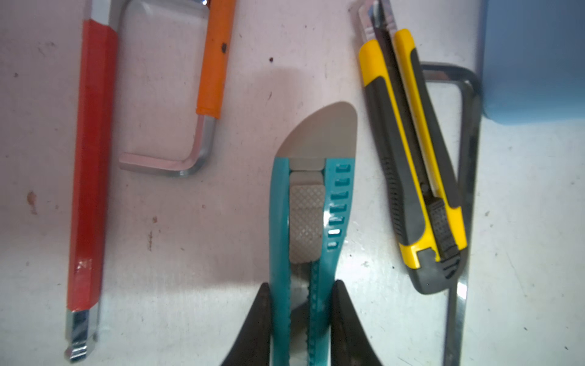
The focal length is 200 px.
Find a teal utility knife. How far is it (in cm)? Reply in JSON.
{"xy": [311, 186], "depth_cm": 7.6}
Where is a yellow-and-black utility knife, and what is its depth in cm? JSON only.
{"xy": [423, 191], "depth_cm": 11.7}
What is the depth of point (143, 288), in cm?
11.3
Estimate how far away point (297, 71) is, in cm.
11.4
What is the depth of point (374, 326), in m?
0.14
